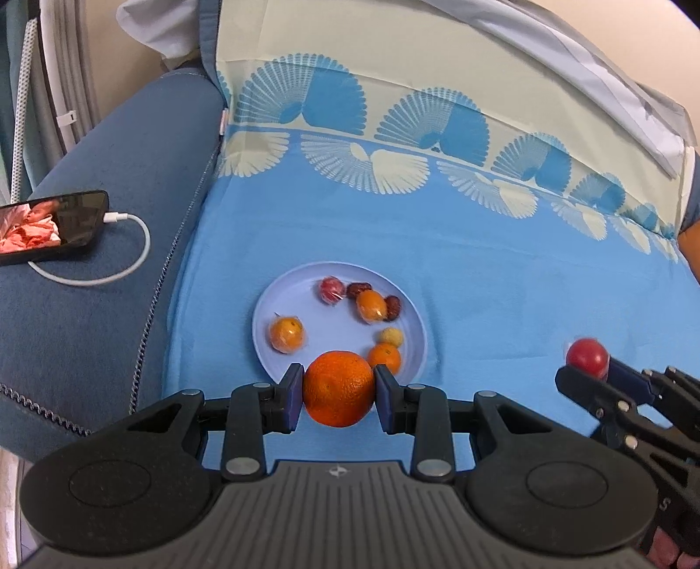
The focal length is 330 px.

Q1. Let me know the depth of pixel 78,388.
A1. 17.8cm

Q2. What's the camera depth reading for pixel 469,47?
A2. 50.5cm

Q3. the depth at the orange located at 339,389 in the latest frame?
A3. 12.7cm

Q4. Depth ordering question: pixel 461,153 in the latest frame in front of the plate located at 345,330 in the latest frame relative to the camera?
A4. No

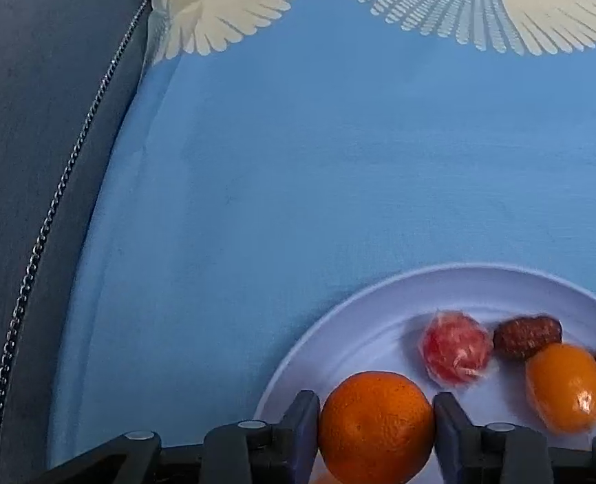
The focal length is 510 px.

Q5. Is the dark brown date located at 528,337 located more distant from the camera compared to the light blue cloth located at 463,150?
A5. No

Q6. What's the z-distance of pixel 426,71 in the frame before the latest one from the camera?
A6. 54.6cm

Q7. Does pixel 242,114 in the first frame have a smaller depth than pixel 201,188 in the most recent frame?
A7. No

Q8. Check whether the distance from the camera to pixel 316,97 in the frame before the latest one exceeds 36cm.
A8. Yes

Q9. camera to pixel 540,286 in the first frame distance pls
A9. 50.9cm

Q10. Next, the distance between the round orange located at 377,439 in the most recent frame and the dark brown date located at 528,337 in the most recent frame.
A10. 12.0cm

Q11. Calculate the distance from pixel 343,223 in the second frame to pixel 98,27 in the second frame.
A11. 22.7cm

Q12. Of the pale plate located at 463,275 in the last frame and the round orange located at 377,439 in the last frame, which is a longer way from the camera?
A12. The pale plate

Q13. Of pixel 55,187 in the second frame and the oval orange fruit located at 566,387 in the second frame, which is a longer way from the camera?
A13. Pixel 55,187 in the second frame

